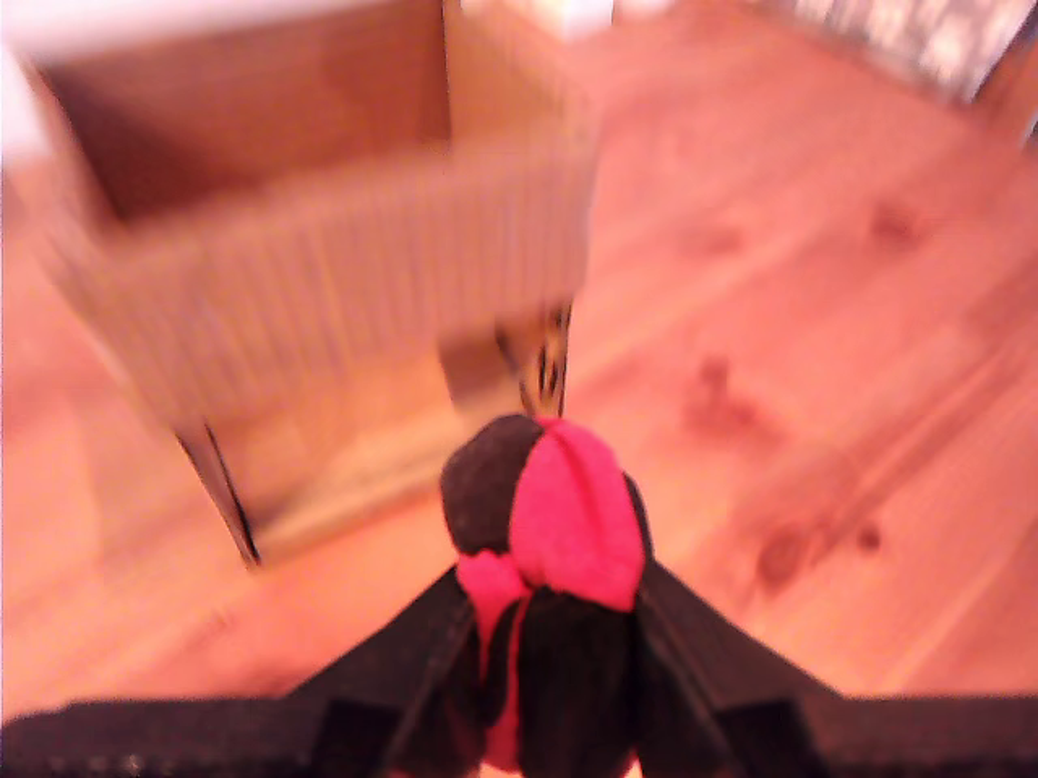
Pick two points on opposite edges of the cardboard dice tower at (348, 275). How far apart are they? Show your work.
Real size ≈ 15.6 cm
Edges: (85, 322), (588, 234)
Apparent size = √((588 - 85)² + (322 - 234)²) = 511 px
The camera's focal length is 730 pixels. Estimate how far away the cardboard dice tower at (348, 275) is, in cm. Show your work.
Depth = focal length · real size / apparent size = 730 · 15.6 / 511 = 22.3 cm
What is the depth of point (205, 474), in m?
0.27
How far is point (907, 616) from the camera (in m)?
0.31
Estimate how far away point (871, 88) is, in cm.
56.8
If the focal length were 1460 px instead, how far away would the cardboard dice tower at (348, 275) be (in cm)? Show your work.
Depth = focal length · real size / apparent size = 1460 · 15.6 / 511 = 44.6 cm
